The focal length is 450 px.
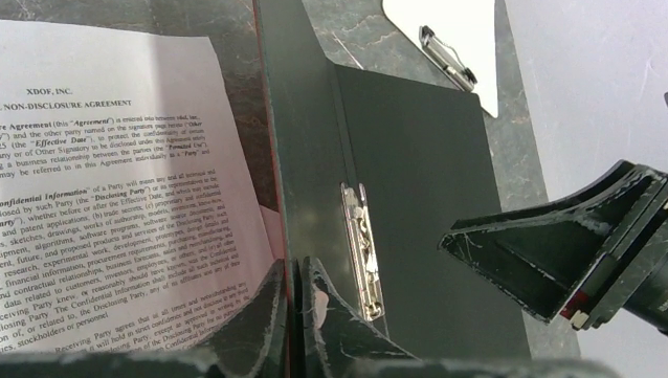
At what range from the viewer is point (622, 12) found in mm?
618

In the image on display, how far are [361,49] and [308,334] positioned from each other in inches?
13.97

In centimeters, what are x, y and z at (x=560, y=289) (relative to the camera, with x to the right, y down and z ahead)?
(13.0, 5.8, 26.6)

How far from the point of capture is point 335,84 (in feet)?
1.173

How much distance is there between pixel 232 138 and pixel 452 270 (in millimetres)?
239

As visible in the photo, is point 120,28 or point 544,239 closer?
point 120,28

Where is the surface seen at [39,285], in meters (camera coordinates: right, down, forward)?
(-0.129, 0.042, 0.186)

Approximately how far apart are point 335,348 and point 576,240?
0.226 m

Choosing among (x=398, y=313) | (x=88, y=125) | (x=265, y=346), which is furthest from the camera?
(x=398, y=313)

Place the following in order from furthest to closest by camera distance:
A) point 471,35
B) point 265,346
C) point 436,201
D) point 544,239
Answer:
point 471,35
point 436,201
point 544,239
point 265,346

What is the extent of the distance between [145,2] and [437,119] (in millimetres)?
294

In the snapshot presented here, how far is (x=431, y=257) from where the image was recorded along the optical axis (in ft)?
1.290

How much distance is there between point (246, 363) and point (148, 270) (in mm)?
174

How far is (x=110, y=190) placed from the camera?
218mm

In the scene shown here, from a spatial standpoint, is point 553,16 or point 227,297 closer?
point 227,297

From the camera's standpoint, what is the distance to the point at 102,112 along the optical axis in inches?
8.86

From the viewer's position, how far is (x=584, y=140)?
2.093 ft

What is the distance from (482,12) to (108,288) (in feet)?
1.907

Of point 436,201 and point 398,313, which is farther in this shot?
point 436,201

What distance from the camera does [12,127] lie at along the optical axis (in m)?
0.193

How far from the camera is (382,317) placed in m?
0.323

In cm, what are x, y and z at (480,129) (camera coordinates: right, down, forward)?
(16.3, -6.6, 52.3)

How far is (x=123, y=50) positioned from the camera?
0.242 meters
